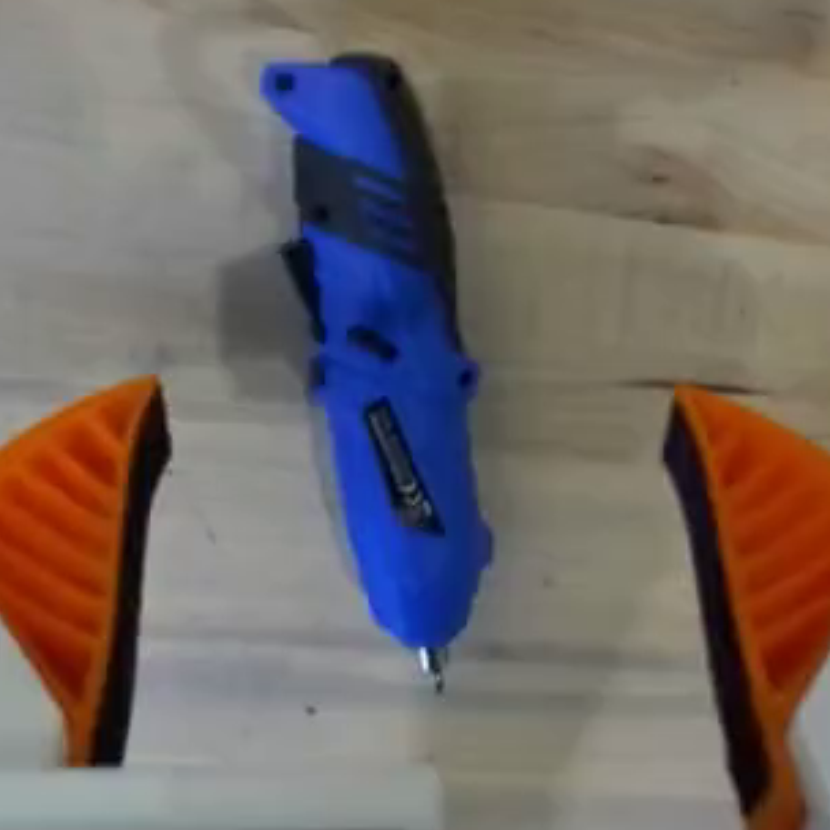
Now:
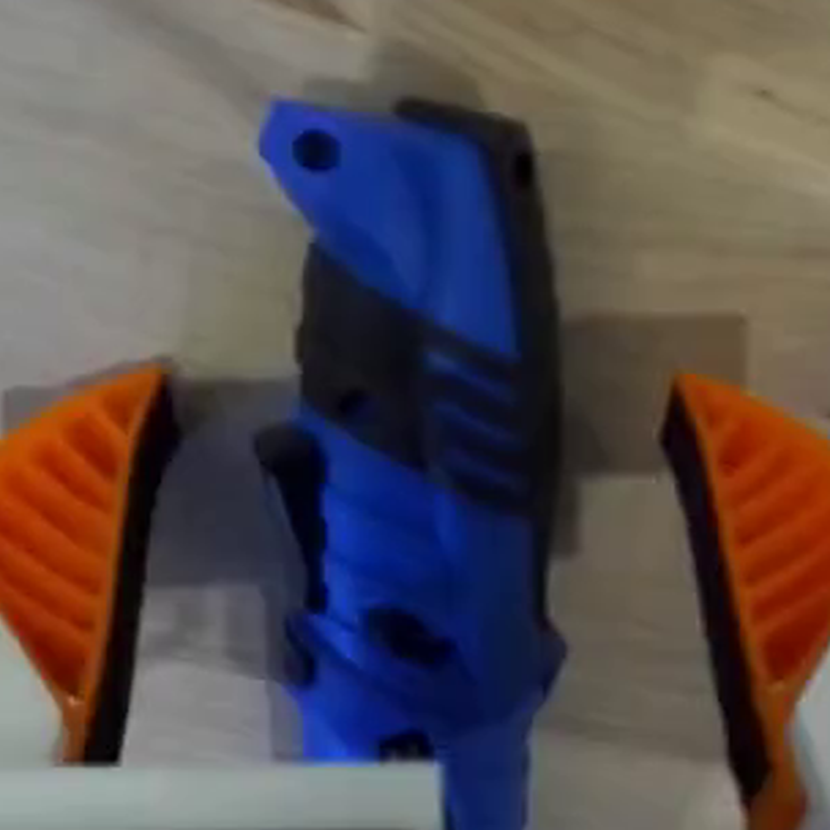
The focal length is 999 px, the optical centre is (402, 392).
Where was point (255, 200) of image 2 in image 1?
[266, 135]
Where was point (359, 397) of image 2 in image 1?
[325, 208]
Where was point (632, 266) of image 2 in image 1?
[484, 142]
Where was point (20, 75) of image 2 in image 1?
[133, 84]
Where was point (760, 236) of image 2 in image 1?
[554, 114]
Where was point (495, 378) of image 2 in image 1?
[399, 181]
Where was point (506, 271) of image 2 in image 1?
[393, 123]
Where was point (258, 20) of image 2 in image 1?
[254, 37]
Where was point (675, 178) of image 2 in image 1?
[498, 89]
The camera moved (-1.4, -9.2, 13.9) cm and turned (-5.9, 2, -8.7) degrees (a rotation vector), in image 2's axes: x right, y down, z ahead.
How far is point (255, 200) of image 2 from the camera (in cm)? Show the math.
Same point in image 1: (266, 135)
Lens distortion: small
Without the rotation = (266, 135) rotated by (5.9, -2, 8.7) degrees = (275, -1)
Parallax in y = -1 - 200 = -201 px
Pixels from centre = -1 - 392 = -393 px
Depth = (focal length * move down - pixels from centre * move ahead) / parallax = (999 * (-9.2) - (-393) * 13.9) / (-201) = (-9190.8 - (-5462.7)) / (-201) = -3728.1 / (-201) = 18.5 cm
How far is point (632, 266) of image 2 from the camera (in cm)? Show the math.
Same point in image 1: (484, 142)
Lens distortion: small
Without the rotation = (484, 142) rotated by (5.9, -2, 8.7) degrees = (497, 44)
Parallax in y = 44 - 266 = -222 px
Pixels from centre = 44 - 392 = -348 px
Depth = (focal length * move down - pixels from centre * move ahead) / parallax = (999 * (-9.2) - (-348) * 13.9) / (-222) = (-9190.8 - (-4837.2)) / (-222) = -4353.6 / (-222) = 19.6 cm
